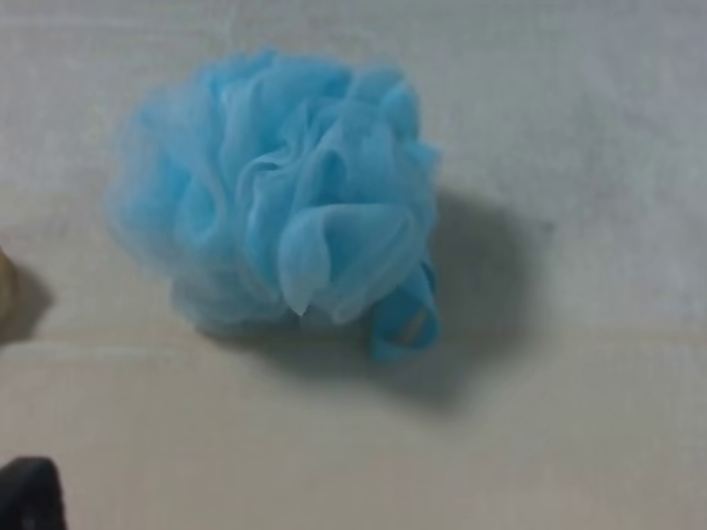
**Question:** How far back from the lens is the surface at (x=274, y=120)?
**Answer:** I'd say 14.1 inches.

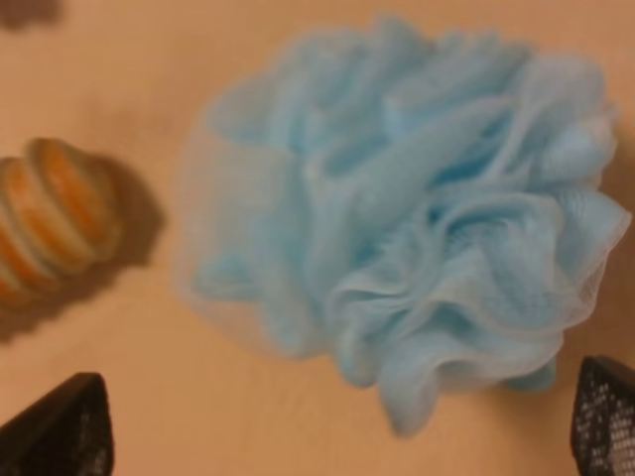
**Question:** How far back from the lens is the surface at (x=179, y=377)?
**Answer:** I'd say 11.8 inches.

